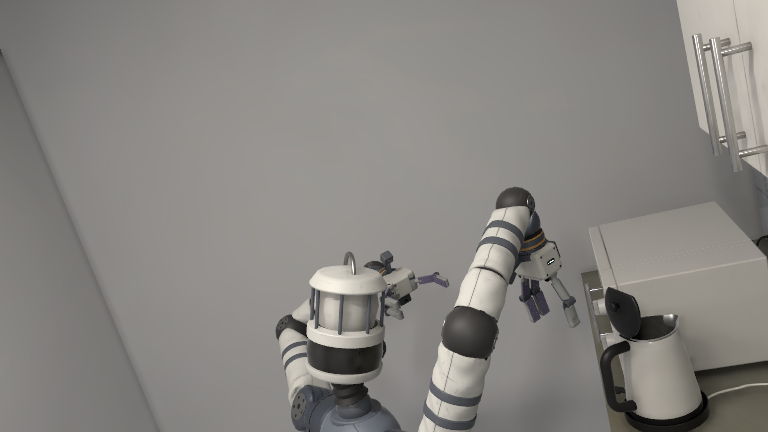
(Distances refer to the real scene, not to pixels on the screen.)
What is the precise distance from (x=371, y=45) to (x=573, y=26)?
2.185ft

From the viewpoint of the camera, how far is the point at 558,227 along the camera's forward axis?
7.840 feet

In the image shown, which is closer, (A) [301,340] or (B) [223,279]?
(A) [301,340]

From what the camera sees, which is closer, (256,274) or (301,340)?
(301,340)

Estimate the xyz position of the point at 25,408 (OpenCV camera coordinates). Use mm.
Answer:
(-1240, 666, 2364)

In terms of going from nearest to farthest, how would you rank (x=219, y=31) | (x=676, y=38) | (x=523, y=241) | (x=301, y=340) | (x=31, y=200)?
(x=523, y=241)
(x=301, y=340)
(x=676, y=38)
(x=219, y=31)
(x=31, y=200)

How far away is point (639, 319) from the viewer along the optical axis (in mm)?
1409

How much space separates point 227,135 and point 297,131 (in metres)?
0.274

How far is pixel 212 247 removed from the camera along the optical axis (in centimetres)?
268.9

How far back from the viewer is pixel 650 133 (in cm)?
223.6

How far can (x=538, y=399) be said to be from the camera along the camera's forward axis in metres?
2.601

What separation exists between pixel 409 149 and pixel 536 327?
2.644ft

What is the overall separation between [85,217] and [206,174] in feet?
1.907

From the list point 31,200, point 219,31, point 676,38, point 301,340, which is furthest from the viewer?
point 31,200

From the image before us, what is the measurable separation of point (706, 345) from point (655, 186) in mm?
801

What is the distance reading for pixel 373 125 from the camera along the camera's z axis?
2.414 m

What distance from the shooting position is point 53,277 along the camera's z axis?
2.619m

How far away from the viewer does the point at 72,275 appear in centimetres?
271.7

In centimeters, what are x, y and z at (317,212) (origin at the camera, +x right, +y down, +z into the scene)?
(-24.9, -1.3, 255.6)

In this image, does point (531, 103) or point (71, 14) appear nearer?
point (531, 103)

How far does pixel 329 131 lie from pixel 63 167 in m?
1.116

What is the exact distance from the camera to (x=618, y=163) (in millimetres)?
2285

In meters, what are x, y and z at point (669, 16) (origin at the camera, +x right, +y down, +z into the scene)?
(0.887, -0.620, 2.124)
